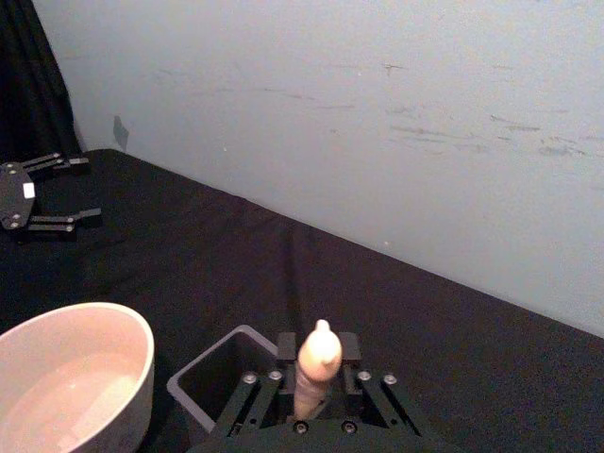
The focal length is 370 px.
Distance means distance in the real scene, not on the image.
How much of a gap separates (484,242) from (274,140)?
0.29 metres

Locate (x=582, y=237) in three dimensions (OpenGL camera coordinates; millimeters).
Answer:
(251, -9, -326)

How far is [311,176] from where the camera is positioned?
1.632ft

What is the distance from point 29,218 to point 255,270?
22.9 cm

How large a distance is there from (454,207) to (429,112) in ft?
0.33

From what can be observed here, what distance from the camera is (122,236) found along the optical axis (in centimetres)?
52.0

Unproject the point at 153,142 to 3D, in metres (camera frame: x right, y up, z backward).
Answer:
(-0.284, 0.162, -0.717)

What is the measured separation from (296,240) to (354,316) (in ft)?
0.50

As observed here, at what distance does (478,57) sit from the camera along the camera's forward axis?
317 mm

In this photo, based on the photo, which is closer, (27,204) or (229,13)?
(27,204)

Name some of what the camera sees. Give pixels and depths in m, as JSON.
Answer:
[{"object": "holder", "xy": [211, 377], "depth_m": 0.210}, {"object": "cup", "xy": [71, 377], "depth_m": 0.305}, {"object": "handle", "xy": [317, 374], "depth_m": 0.137}]

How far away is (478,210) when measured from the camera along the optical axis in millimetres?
375

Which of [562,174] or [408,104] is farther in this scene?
[408,104]

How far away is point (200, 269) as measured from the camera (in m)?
0.45

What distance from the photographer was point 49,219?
0.34 metres

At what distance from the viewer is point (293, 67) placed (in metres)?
0.44

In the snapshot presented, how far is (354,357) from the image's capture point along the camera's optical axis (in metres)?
0.14

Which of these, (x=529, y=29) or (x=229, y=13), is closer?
(x=529, y=29)
